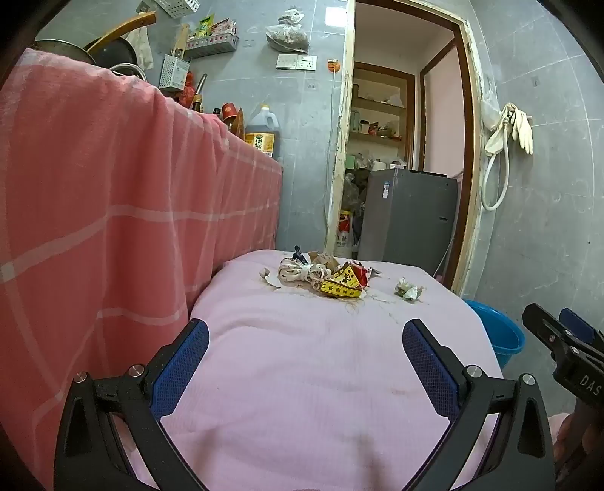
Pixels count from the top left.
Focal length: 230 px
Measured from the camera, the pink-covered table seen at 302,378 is 19.2 cm away.
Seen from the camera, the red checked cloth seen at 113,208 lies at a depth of 14.1 cm.
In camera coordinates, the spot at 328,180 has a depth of 90.4 cm.
